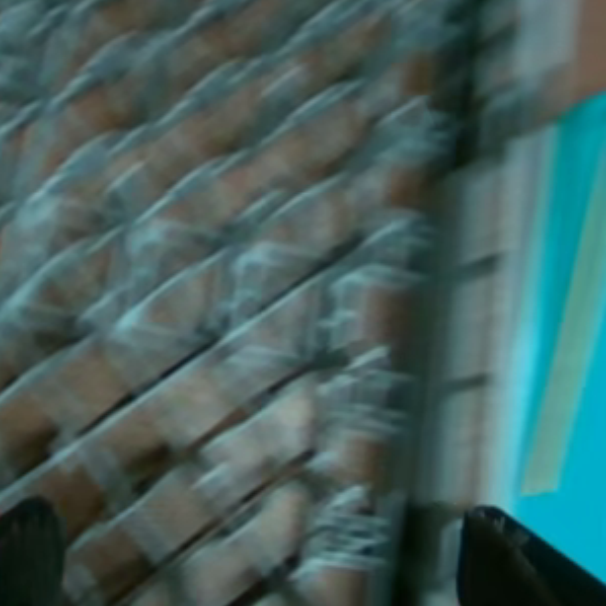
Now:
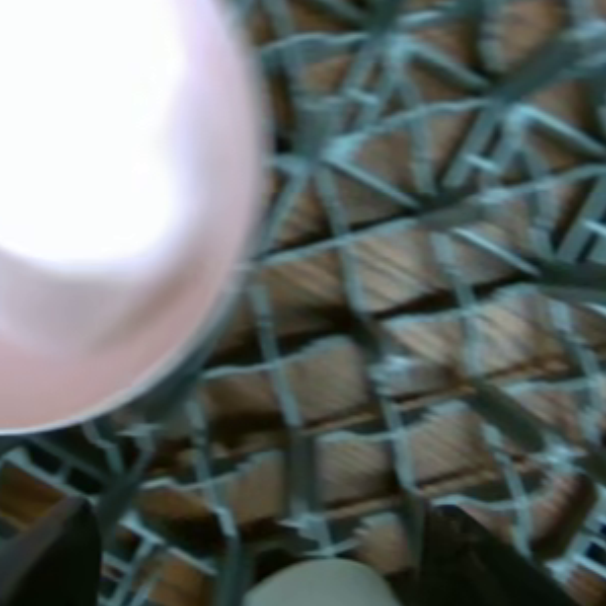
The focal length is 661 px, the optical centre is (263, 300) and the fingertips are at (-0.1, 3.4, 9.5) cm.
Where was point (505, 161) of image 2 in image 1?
[238, 300]
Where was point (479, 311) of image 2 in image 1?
[274, 407]
